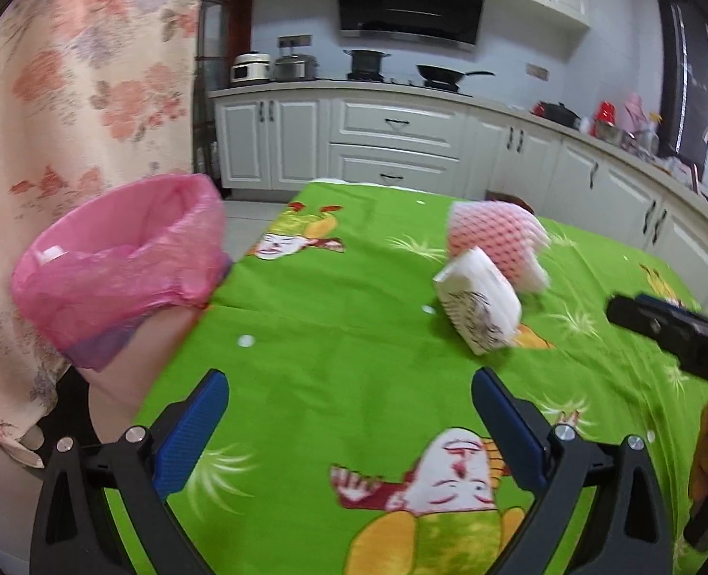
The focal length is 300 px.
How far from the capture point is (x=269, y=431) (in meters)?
0.15

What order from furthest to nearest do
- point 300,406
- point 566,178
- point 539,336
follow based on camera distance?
1. point 566,178
2. point 539,336
3. point 300,406

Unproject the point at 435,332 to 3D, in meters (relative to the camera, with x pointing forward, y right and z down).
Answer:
(0.220, 0.063, 0.035)

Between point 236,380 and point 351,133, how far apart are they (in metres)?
1.61

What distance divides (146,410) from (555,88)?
256.0 cm

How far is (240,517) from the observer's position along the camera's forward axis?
112mm

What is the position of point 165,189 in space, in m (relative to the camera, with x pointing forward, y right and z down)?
(0.298, -0.232, -0.122)

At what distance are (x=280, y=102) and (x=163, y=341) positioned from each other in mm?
1681

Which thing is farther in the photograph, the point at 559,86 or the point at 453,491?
the point at 559,86

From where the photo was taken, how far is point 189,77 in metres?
0.42

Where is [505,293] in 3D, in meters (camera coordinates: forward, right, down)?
(0.199, 0.111, 0.004)

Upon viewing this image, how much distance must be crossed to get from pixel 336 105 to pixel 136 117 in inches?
51.25

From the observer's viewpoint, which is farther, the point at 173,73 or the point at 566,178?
the point at 566,178

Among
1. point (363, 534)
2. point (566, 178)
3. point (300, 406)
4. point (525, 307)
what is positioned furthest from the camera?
point (566, 178)

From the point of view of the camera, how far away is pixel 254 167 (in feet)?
5.62

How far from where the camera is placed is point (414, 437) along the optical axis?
15.6 cm

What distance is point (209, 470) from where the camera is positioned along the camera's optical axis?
0.429ft

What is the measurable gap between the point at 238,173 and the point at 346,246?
1.77 meters

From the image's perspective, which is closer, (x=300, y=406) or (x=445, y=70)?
(x=300, y=406)

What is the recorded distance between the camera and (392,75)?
164.9 cm

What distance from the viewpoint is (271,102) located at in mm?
1432

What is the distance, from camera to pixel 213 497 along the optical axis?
119 mm

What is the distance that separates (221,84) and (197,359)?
232.7 cm
